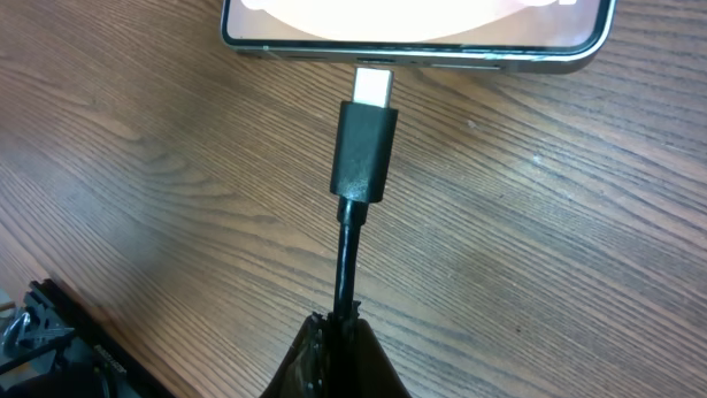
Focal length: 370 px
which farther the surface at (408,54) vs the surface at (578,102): The surface at (578,102).
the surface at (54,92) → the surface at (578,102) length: 55 centimetres.
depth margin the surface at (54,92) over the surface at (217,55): 9 centimetres.
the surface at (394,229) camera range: 28 centimetres.
